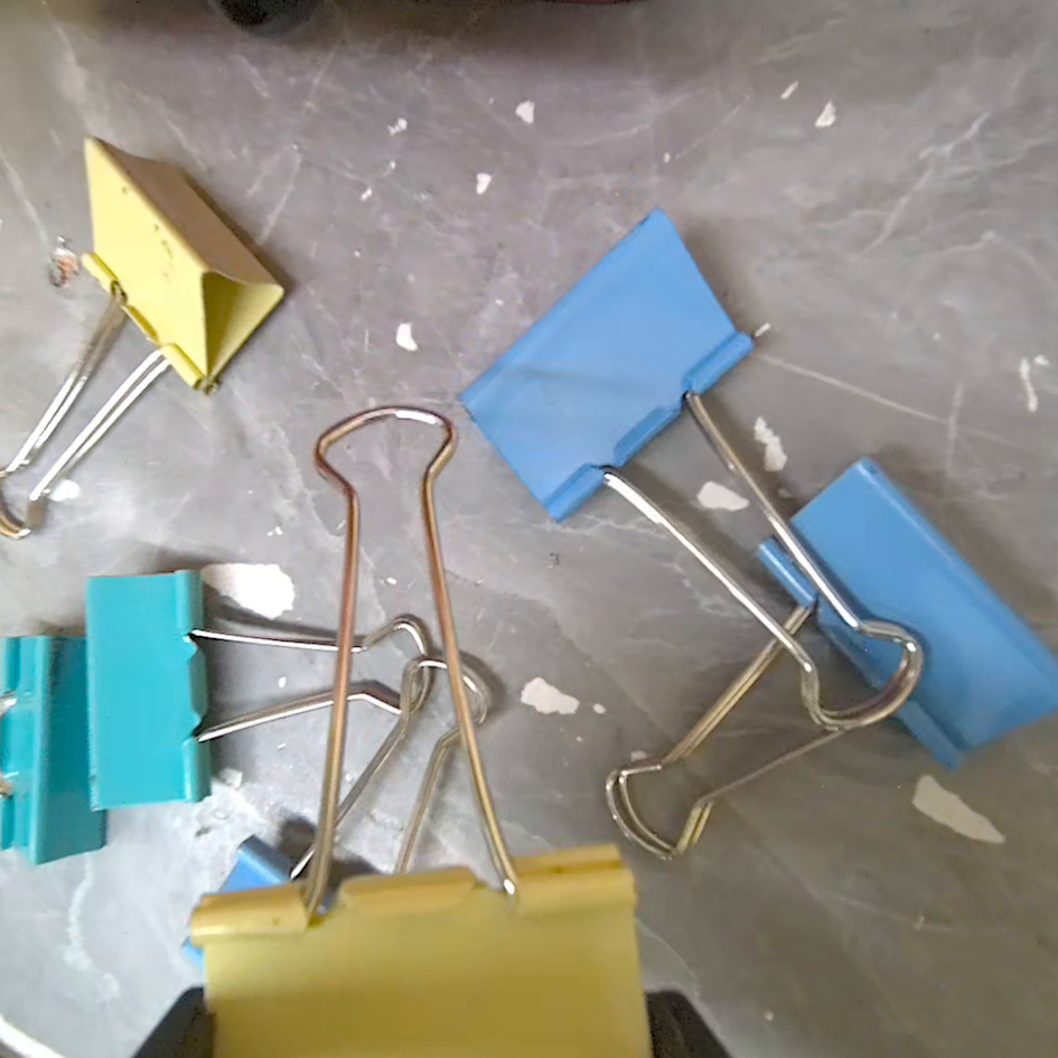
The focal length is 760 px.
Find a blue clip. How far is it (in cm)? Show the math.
Location: (639, 340)
Endpoints: (554, 305), (664, 427)
Size in pixels = √((664 - 554)² + (427 - 305)²) = 164 px
Physical size ≈ 3.2 cm
Depth = focal length × physical size / size in pixels = 760 × 3.2 / 164 = 14.8 cm
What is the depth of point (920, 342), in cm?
15.3
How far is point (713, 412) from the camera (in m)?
0.163
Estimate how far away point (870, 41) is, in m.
0.160
